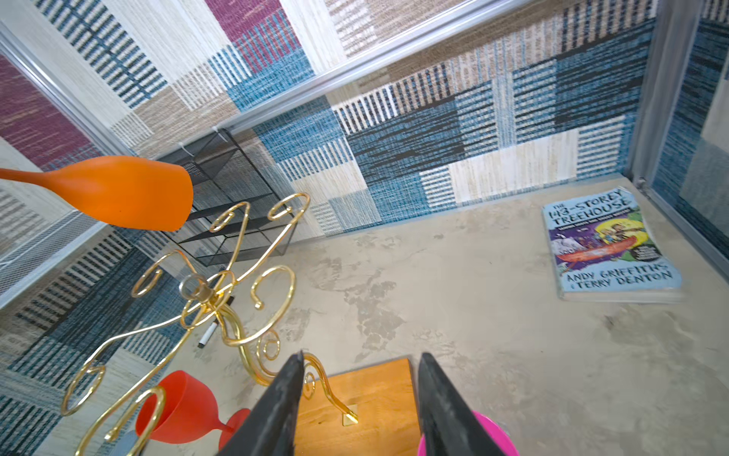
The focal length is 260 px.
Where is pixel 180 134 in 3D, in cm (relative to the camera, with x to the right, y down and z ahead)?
(-48.0, -22.6, 68.3)

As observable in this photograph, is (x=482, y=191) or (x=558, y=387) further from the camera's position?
(x=482, y=191)

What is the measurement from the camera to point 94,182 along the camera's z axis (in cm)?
25.6

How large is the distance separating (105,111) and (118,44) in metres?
0.212

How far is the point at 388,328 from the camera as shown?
501mm

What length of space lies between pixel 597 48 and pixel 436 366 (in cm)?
60.6

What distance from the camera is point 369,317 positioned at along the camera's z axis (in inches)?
21.06

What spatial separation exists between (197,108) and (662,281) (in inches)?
36.09

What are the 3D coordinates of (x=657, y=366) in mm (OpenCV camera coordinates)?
(367, 163, 316)

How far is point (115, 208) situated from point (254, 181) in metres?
0.495

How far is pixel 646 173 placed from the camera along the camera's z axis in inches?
20.12

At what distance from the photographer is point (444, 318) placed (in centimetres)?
46.9

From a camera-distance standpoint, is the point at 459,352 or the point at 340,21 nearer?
the point at 459,352

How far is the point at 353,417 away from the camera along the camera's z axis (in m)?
0.394

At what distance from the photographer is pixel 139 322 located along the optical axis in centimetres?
72.5

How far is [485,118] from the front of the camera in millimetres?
536

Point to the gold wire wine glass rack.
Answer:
(205, 292)
